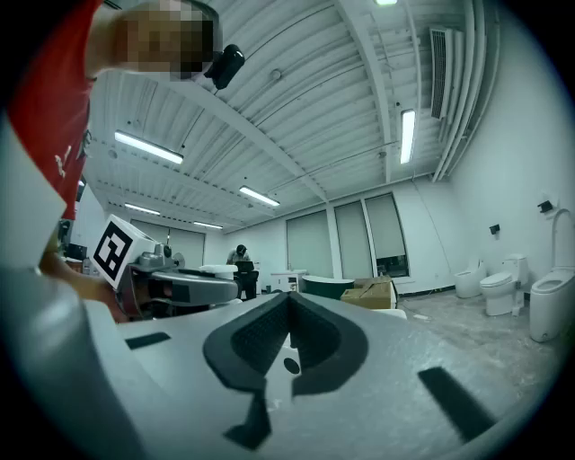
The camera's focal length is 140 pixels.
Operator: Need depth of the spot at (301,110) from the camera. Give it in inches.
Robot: about 58.8in
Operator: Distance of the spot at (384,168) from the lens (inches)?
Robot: about 100.6in
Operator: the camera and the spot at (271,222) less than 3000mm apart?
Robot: no
